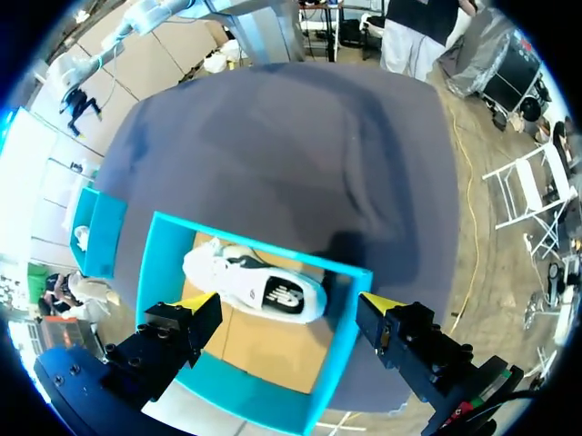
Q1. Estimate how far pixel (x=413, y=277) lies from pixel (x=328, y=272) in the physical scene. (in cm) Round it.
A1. It's about 17 centimetres.

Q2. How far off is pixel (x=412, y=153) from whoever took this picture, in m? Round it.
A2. It's 0.37 metres away.

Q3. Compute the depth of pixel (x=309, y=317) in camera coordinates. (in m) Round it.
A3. Somewhere near 0.23 metres.

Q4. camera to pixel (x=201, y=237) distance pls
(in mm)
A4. Pixel (x=201, y=237) sits about 415 millimetres away.

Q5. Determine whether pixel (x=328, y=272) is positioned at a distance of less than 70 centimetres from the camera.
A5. Yes.

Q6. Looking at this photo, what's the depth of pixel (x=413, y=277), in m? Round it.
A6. It's roughly 0.31 metres from the lens.

